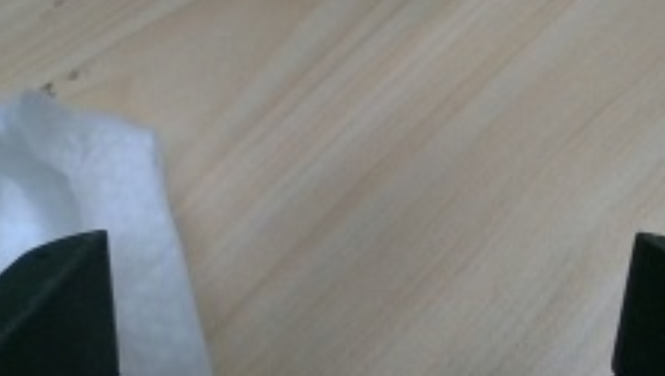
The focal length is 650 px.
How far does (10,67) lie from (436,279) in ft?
0.383

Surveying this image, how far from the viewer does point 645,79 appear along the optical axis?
0.558 ft

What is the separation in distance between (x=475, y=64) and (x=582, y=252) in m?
0.055

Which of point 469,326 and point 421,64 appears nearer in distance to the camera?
point 469,326

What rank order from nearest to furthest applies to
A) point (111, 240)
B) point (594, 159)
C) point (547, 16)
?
1. point (111, 240)
2. point (594, 159)
3. point (547, 16)

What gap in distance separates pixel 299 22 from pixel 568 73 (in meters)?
0.070

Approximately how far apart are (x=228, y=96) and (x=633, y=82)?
103 mm

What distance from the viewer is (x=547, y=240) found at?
14.6 cm

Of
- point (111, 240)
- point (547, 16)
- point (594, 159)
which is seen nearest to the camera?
point (111, 240)

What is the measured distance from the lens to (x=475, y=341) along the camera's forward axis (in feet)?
0.438

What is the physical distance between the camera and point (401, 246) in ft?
0.468

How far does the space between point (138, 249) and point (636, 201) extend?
112mm

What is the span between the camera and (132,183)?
0.399 ft

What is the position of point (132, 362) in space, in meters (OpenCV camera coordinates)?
(-0.036, 0.032, 0.114)

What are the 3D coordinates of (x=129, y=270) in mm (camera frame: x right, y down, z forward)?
(-37, 15, 117)

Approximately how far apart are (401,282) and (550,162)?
0.048m

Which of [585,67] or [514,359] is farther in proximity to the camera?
[585,67]

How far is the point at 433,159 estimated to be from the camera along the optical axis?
0.504ft

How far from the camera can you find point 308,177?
0.150 m

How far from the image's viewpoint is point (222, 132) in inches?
6.09

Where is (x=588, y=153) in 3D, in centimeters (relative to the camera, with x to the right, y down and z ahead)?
(6.1, -0.8, 15.7)

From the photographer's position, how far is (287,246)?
0.141 metres
